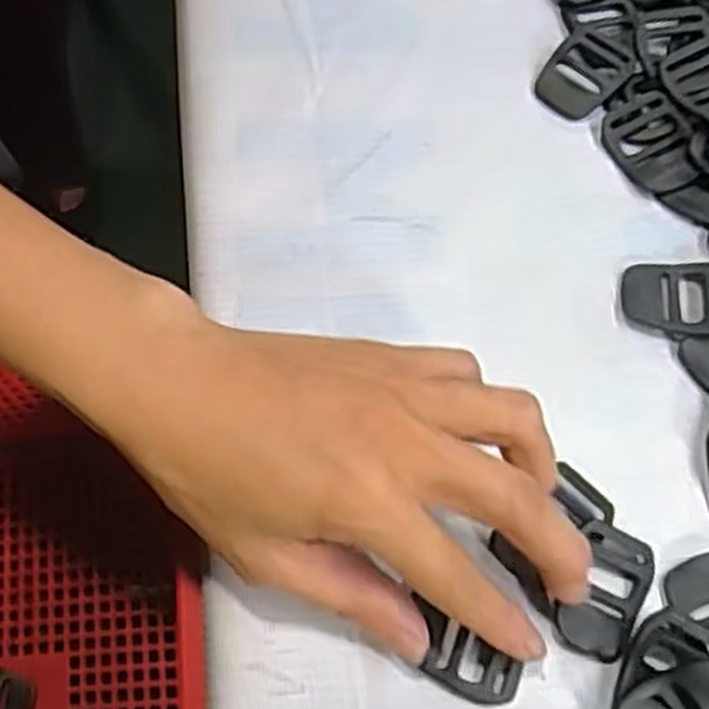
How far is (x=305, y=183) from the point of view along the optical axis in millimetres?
334

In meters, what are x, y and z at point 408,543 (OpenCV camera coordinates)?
(0.013, 0.050, 0.240)

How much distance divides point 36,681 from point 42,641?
0.02 metres

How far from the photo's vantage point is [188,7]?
14.10 inches

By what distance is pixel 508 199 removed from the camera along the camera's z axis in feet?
1.12

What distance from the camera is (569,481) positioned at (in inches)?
11.72

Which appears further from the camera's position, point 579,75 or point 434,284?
point 579,75

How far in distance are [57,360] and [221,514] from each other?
6.5 centimetres

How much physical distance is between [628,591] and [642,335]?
0.09 meters

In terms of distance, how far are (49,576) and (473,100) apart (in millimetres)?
289

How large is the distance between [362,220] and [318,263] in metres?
0.02

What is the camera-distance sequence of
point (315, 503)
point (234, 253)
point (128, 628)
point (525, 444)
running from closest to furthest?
point (315, 503), point (525, 444), point (234, 253), point (128, 628)

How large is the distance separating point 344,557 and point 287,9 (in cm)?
22.7

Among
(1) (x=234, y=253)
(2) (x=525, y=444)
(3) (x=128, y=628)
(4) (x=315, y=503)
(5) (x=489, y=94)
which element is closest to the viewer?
(4) (x=315, y=503)

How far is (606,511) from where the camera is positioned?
297 millimetres

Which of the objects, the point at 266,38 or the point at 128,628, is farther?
the point at 128,628

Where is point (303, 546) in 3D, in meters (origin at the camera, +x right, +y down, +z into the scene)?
(-0.016, 0.055, 0.255)

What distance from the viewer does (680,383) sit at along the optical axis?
12.70 inches

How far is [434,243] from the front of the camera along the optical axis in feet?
1.09

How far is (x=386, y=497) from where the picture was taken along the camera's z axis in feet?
0.76

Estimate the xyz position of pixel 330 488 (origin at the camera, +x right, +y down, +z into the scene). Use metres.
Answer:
(-0.007, 0.034, 0.231)

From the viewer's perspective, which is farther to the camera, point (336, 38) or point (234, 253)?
point (336, 38)

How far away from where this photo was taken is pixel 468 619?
0.857 ft
